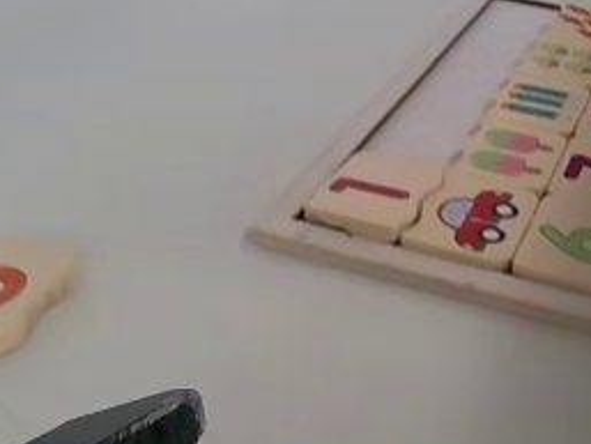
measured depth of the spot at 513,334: 19.6 cm
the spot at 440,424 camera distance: 17.4 cm
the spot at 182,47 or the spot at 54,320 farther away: the spot at 182,47
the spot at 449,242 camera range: 22.0 cm
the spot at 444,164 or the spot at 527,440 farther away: the spot at 444,164
